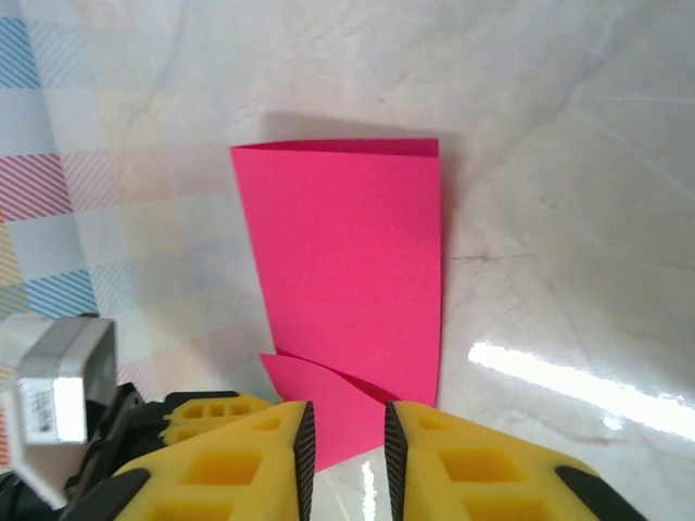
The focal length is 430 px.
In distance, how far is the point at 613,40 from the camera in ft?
0.279

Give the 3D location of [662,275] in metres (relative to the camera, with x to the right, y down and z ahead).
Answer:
(0.067, 0.003, 0.088)

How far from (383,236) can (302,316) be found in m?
0.066

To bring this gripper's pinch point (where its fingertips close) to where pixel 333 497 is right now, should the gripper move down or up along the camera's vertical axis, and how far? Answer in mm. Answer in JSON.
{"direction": "down", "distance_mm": 86}

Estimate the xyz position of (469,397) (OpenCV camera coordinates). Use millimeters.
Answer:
(41, 43, 135)

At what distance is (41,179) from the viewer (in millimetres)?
594

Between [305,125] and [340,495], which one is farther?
[340,495]

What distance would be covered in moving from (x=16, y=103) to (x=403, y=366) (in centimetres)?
66.1

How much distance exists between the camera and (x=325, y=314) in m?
0.178

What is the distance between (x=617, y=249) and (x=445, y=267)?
0.047 meters

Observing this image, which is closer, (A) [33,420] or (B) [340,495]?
(A) [33,420]

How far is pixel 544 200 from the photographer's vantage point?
103 millimetres

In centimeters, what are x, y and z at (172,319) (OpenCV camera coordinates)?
(-14.2, 4.8, 35.6)

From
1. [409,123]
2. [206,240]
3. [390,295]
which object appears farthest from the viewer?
[206,240]

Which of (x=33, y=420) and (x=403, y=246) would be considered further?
(x=33, y=420)

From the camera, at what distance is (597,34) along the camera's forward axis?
8.7 cm

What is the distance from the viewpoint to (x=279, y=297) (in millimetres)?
198

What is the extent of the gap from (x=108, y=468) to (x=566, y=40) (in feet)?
0.757

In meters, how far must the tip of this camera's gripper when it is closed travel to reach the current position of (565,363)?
0.059

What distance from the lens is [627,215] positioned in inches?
3.56

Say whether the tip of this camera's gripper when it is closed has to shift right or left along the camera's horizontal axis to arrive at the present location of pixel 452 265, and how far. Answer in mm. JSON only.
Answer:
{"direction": "right", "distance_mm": 32}

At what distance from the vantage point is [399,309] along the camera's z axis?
5.83 inches

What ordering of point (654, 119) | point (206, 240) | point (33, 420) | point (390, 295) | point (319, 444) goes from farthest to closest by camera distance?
point (206, 240), point (319, 444), point (33, 420), point (390, 295), point (654, 119)

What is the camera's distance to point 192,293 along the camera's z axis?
0.996 ft

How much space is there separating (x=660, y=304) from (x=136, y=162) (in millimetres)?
341

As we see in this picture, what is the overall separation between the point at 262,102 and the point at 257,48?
0.83 inches

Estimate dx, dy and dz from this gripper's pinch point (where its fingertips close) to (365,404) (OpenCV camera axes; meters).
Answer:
(0.008, 0.024, 0.083)
